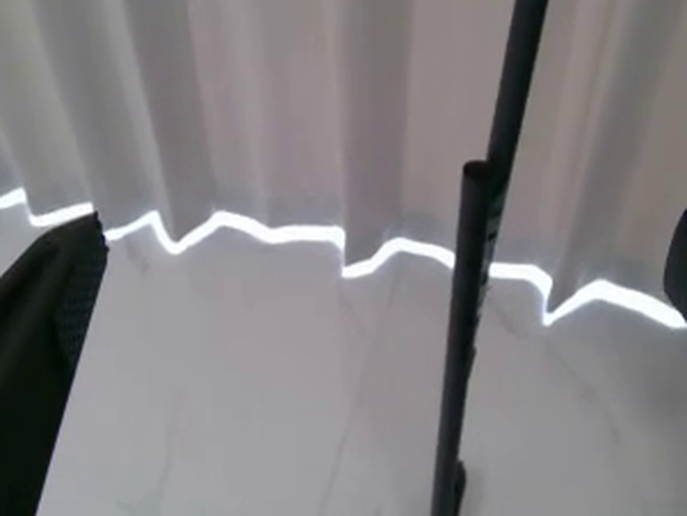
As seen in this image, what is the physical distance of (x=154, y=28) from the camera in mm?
1291

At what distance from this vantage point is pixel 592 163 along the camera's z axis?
4.044 ft

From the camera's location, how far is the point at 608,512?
1.145 m

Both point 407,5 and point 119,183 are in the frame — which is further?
point 119,183

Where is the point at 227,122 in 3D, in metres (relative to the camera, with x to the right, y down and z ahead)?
(-0.232, -0.268, 1.449)

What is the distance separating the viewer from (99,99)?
141.9 cm

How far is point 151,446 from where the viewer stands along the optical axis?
124.1 cm

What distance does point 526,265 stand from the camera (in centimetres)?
147.7

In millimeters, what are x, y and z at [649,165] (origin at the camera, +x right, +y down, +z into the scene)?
(519, -158, 1267)

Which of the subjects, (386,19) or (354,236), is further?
(354,236)

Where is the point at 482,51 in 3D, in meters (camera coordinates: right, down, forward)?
(0.224, -0.336, 1.203)

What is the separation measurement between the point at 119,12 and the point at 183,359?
24.80 inches

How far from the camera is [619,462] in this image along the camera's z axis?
1209mm

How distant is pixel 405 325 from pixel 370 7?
588 millimetres

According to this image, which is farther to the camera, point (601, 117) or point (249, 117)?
point (249, 117)

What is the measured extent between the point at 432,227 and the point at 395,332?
237 mm

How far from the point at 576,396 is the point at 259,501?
0.576 m

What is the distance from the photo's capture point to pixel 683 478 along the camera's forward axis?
1.185 metres

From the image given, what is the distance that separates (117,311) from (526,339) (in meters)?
0.797

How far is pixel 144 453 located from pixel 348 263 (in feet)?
1.769

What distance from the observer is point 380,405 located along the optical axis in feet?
4.249
